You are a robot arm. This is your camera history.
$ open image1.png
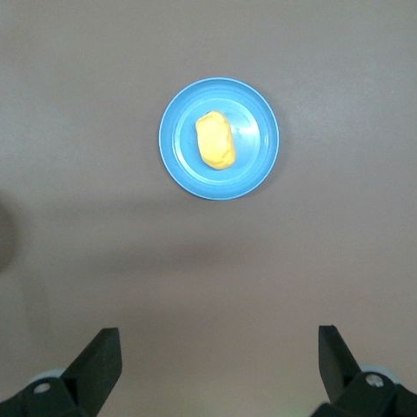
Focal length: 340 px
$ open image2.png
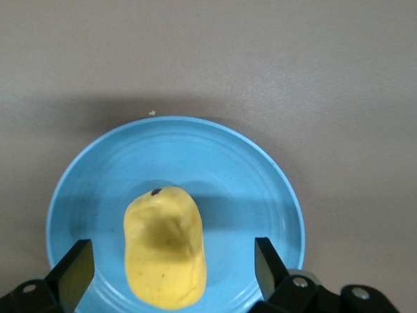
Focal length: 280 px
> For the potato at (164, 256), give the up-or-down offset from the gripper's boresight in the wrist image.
Down 17 millimetres.
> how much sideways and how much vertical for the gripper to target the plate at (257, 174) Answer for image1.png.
Right 41 millimetres, up 72 millimetres.
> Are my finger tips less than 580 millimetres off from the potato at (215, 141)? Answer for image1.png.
Yes.
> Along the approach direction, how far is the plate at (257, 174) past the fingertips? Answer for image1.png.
416 millimetres.
